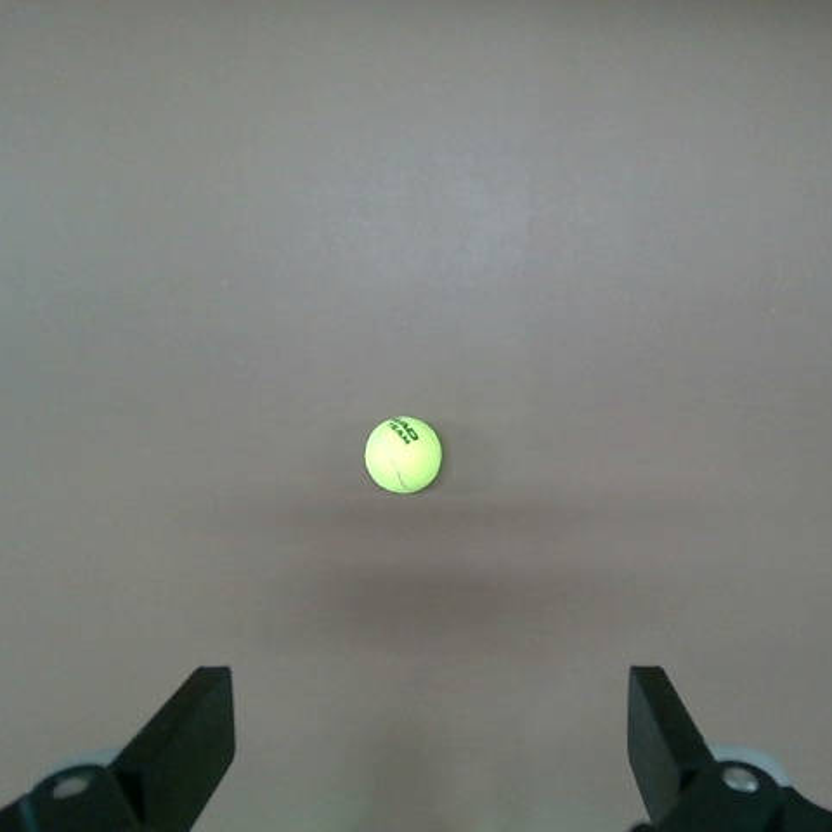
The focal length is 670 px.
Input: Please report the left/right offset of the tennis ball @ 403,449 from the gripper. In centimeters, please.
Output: Left 5 cm
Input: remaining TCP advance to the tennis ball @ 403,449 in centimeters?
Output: 40 cm
